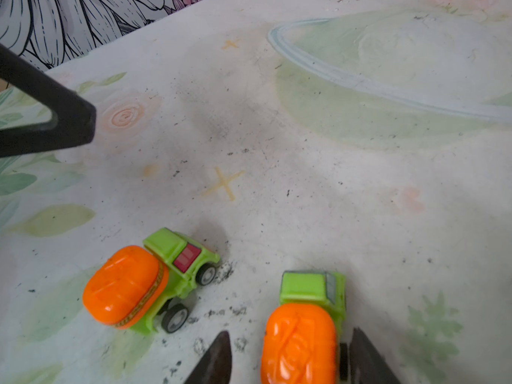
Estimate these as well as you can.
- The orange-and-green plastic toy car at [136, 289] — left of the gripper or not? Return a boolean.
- True
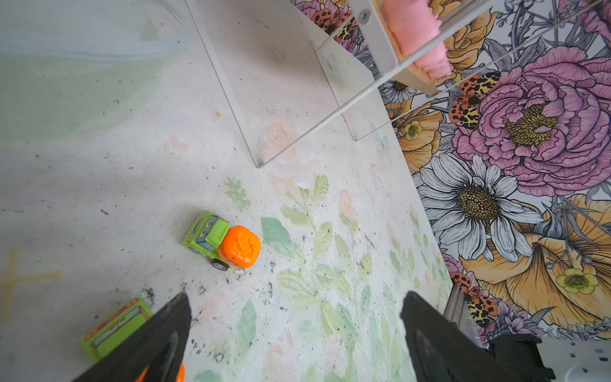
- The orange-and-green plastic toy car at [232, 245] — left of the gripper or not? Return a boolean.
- True
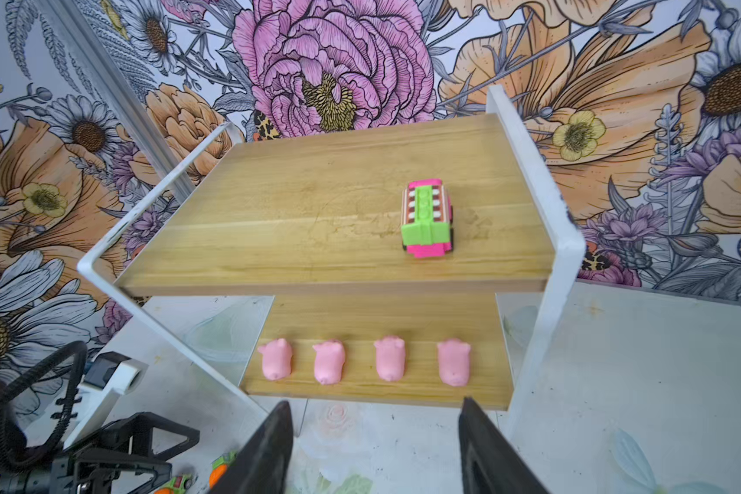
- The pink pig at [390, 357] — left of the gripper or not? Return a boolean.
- False
